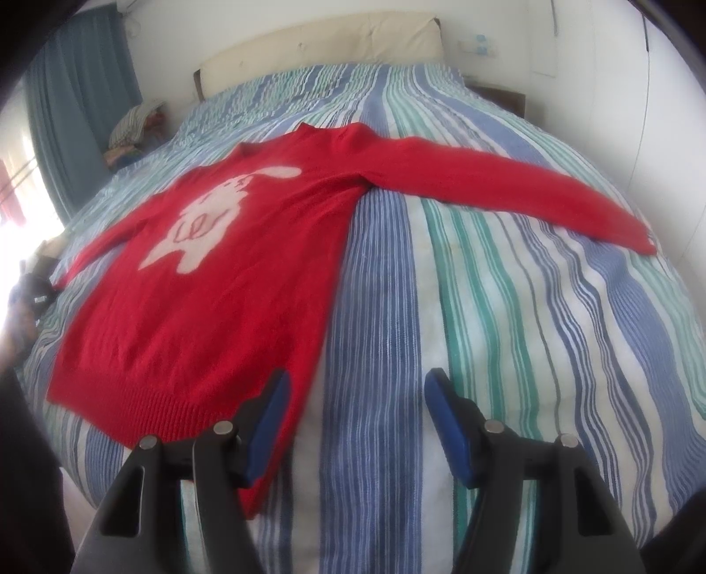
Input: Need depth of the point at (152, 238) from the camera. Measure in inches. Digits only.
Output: 10.4
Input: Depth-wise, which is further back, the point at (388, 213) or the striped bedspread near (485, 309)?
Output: point at (388, 213)
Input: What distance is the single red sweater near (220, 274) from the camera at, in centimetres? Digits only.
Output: 18.9
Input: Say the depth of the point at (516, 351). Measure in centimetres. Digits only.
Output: 12.3
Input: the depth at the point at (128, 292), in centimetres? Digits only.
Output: 19.6
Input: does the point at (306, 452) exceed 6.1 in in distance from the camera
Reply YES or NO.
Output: NO
